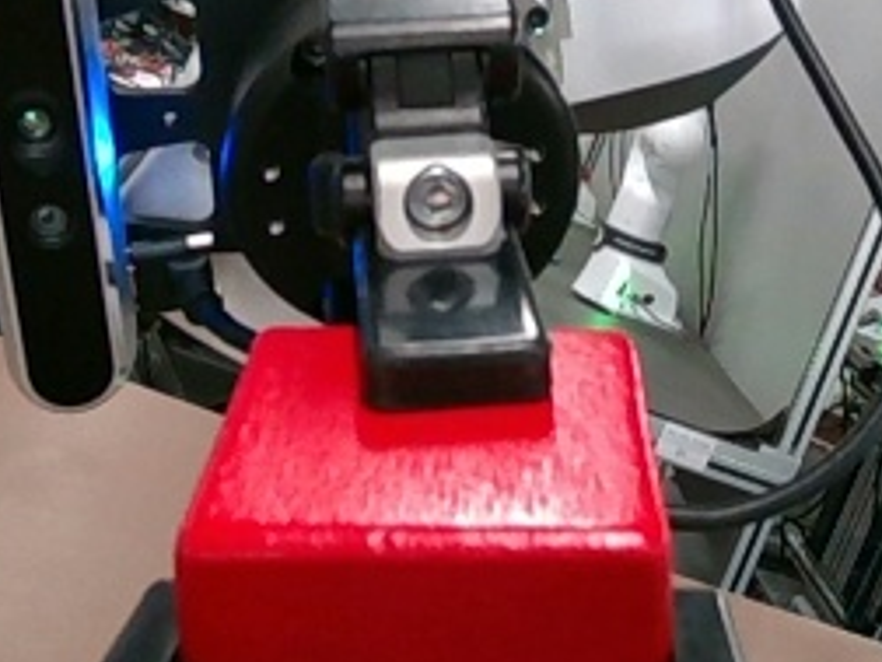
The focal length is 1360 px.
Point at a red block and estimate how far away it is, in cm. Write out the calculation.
Pixel: (425, 593)
Opposite edges: (180, 625), (670, 625)
Apparent span = 670 - 180 = 490 px
Physical span: about 4.8 cm
Depth = focal length * physical span / apparent span = 1360 * 4.8 / 490 = 13.3 cm
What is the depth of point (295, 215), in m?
0.242
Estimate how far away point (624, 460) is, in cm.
14.3
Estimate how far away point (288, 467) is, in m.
0.143
